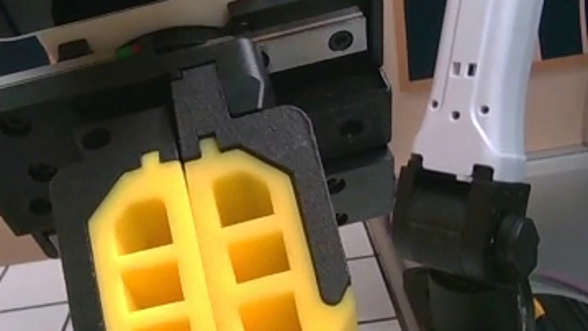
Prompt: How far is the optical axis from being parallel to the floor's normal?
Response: 66°

